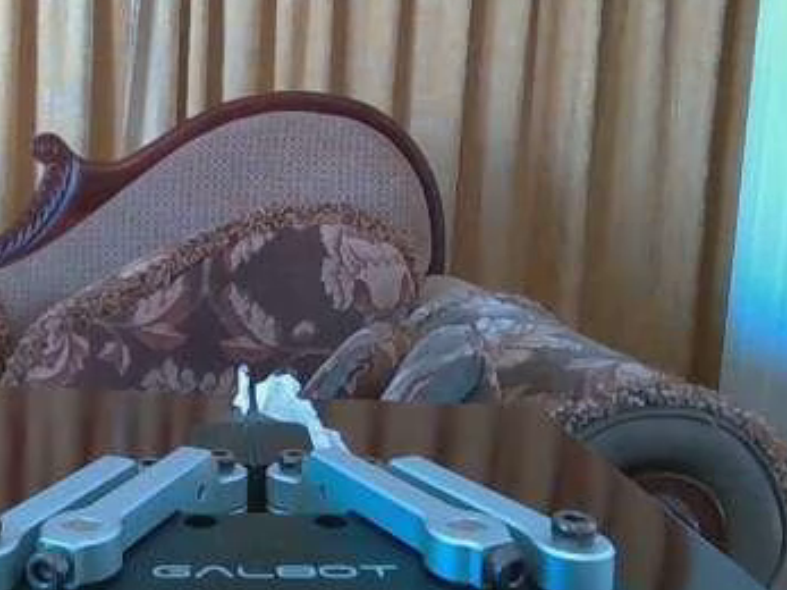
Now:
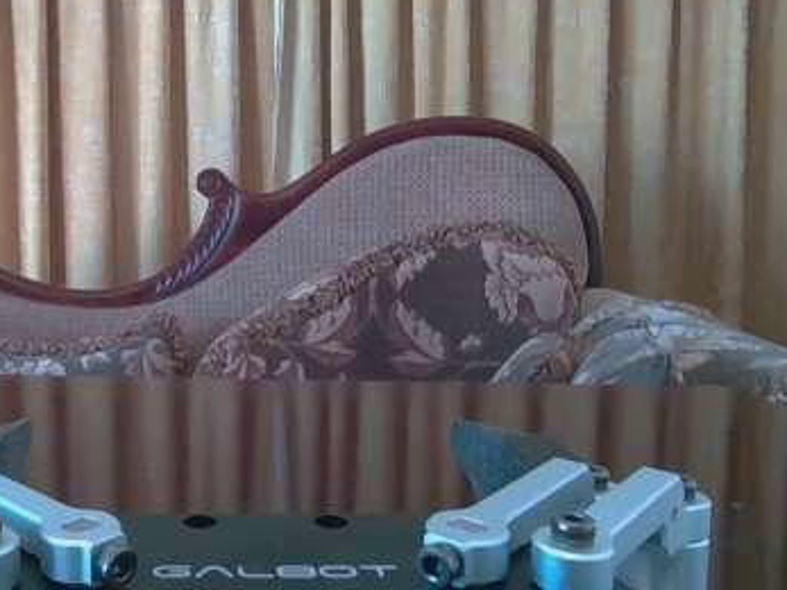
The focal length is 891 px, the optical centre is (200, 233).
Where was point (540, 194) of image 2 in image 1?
[387, 176]
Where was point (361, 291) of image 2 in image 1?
[195, 271]
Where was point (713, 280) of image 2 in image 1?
[555, 269]
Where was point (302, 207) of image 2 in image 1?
[143, 179]
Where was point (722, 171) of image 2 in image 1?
[569, 162]
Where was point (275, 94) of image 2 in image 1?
[130, 57]
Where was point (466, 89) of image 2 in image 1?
[326, 64]
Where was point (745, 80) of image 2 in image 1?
[595, 73]
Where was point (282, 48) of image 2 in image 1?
[139, 9]
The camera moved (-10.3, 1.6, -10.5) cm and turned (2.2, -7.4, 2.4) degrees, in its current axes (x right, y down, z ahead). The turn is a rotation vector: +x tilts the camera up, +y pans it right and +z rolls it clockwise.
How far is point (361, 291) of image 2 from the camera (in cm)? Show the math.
In image 1: (195, 271)
Lens distortion: small
Corrected for the turn = (195, 271) rotated by (-2.2, 7.4, -2.4) degrees = (313, 304)
Disparity in x = 313 - 361 = -48 px
Pixels from centre = 313 - 200 = 113 px
Depth = (focal length * move right - pixels from centre * move ahead) / disparity = (891 * (-10.3) - 113 * (-10.5)) / (-48) = (-9177.3 - (-1186.5)) / (-48) = -7990.8 / (-48) = 166.5 cm
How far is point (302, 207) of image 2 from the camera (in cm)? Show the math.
In image 1: (143, 179)
Lens distortion: small
Corrected for the turn = (143, 179) rotated by (-2.2, 7.4, -2.4) degrees = (257, 213)
Disparity in x = 257 - 302 = -45 px
Pixels from centre = 257 - 200 = 57 px
Depth = (focal length * move right - pixels from centre * move ahead) / disparity = (891 * (-10.3) - 57 * (-10.5)) / (-45) = (-9177.3 - (-598.5)) / (-45) = -8578.8 / (-45) = 190.6 cm
